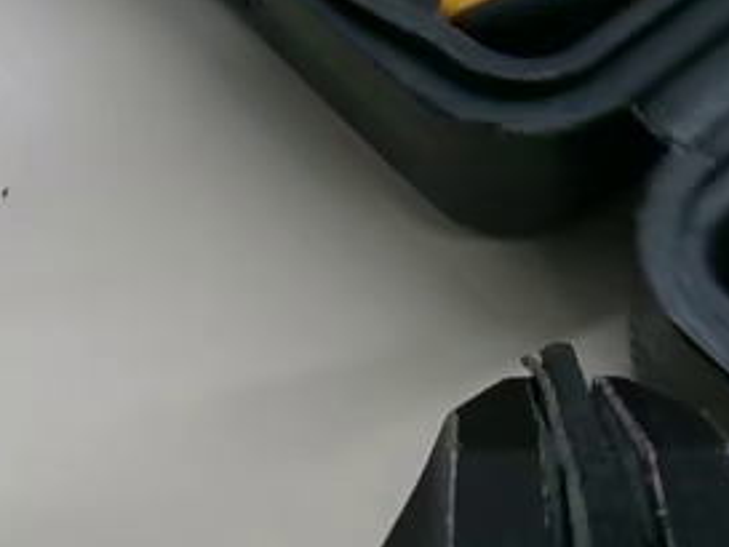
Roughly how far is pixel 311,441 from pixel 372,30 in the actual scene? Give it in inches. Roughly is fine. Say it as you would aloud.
Two inches
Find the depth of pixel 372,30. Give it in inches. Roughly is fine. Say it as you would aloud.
Five inches
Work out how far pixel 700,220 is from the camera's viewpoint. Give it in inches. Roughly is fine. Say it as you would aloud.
Four inches
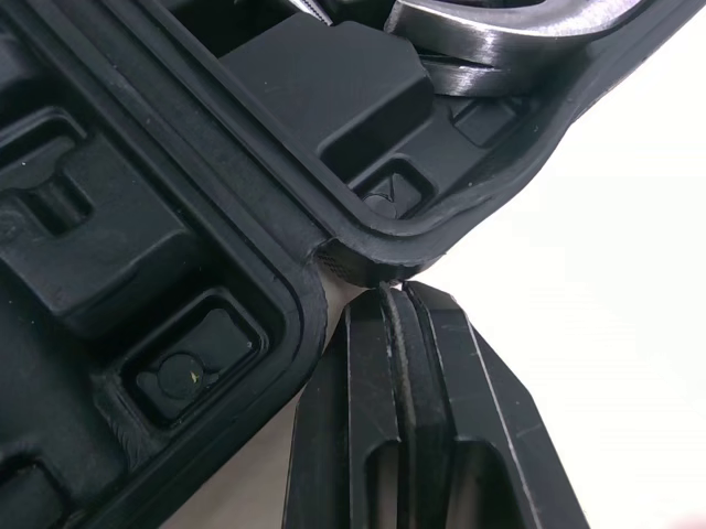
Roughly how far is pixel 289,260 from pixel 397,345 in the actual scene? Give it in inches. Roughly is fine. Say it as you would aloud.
One inch
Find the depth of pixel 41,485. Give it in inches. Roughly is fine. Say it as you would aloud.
Three inches
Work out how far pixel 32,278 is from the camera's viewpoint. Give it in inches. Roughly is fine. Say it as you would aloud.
Three inches
